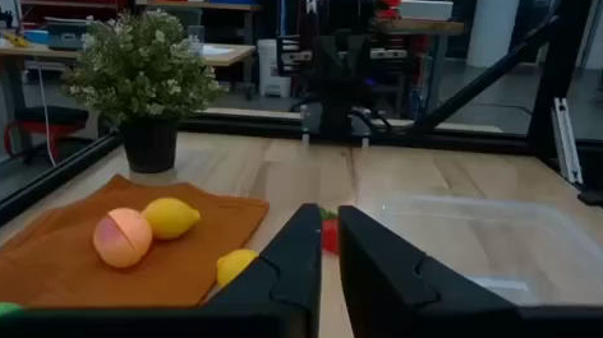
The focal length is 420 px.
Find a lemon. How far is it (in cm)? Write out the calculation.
Location: (169, 214)
Edges: (163, 198), (182, 235)
Span in the image = sqrt((182 - 163)^2 + (235 - 198)^2) = 42 px
True span ≈ 4.2 cm
Depth = focal length * true span / span in the image = 420 * 4.2 / 42 = 42.0 cm
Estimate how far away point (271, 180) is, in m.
0.596
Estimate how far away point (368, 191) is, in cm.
57.3
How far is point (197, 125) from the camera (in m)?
0.789
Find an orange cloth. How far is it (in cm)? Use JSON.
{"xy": [44, 272], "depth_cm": 35.4}
